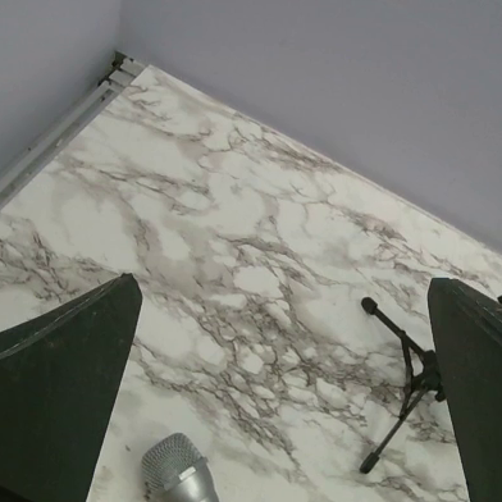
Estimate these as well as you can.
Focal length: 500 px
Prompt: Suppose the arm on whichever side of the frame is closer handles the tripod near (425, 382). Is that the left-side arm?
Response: no

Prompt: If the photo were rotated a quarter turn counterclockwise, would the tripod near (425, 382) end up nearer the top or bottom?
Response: top

